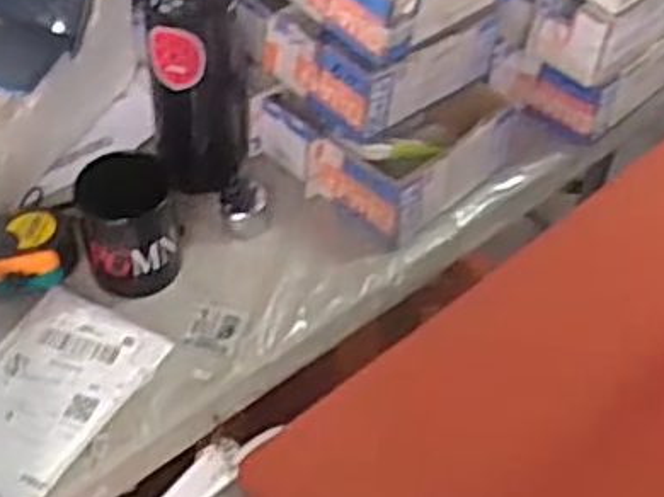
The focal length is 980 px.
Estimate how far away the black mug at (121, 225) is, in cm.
83.2
